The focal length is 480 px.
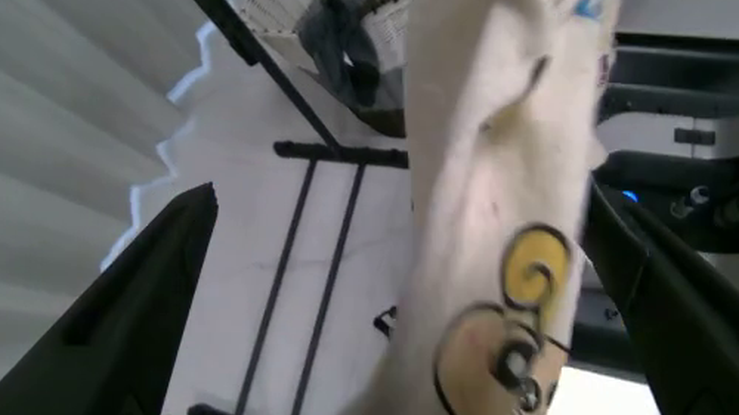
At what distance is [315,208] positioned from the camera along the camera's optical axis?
125.0 centimetres

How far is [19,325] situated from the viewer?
3.765ft

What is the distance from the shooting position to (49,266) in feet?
3.902

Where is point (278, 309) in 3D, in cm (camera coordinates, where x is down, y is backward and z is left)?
(25.4, -118.1, 22.5)

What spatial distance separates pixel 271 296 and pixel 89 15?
0.835 m

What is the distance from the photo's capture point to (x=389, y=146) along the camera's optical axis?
1.247 m

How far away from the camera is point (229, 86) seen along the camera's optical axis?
1.497m

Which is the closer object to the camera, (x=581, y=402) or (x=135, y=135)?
(x=581, y=402)

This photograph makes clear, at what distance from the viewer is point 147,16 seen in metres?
1.333

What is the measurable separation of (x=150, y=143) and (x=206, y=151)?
166 millimetres

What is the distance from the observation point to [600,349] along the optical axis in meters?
0.324

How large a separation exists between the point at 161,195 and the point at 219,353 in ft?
1.712

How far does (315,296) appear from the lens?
116.6cm

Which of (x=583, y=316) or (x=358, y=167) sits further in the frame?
(x=358, y=167)

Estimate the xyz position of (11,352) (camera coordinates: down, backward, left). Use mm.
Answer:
(352, -1128, 870)

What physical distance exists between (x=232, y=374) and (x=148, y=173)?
0.652 metres

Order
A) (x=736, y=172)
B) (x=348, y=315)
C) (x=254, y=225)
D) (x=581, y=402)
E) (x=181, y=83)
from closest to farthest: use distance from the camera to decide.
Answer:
(x=581, y=402)
(x=736, y=172)
(x=348, y=315)
(x=254, y=225)
(x=181, y=83)

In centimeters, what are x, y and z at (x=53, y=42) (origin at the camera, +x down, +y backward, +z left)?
(-38.9, -109.8, 74.0)

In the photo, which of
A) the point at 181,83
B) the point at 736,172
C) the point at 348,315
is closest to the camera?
the point at 736,172

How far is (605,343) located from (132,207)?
1.389 m

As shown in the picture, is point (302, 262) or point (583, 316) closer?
point (583, 316)

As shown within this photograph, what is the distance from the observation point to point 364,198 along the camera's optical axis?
122.2 centimetres

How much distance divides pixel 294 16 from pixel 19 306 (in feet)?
3.141
